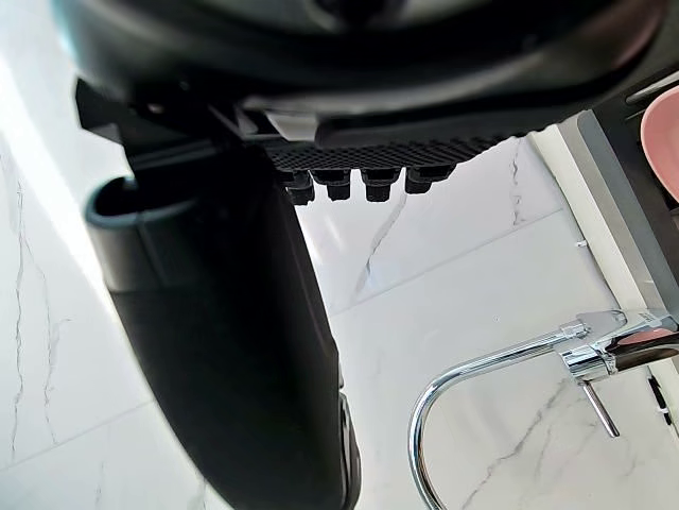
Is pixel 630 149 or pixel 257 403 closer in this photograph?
pixel 257 403

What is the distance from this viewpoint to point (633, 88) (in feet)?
0.779

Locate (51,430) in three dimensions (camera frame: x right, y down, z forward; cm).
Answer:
(-54.3, 31.5, 58.5)

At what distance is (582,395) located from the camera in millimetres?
439

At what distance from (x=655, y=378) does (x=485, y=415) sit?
0.216m

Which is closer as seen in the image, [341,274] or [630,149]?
[630,149]

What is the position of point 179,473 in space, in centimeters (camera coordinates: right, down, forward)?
(-26.5, 34.1, 51.5)

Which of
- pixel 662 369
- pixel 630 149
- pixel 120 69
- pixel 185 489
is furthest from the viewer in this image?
pixel 185 489

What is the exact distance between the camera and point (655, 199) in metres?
0.243

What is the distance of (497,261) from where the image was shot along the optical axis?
0.444 m

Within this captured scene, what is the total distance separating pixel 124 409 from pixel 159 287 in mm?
641

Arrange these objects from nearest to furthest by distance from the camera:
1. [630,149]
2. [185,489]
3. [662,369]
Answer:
[630,149] → [662,369] → [185,489]

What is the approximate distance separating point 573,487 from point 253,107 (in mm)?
637

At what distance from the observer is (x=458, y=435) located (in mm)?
495

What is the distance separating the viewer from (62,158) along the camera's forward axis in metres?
0.523

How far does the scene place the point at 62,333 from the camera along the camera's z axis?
55.5 cm

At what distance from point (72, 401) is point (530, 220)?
2.606 ft

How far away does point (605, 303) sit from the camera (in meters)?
0.415

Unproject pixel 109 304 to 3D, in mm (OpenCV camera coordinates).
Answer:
(-381, 72, 522)

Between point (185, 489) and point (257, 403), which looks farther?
point (185, 489)

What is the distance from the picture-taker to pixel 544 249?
42.5cm

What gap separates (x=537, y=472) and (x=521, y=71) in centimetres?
59.9

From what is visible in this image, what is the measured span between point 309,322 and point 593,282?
48.0 cm
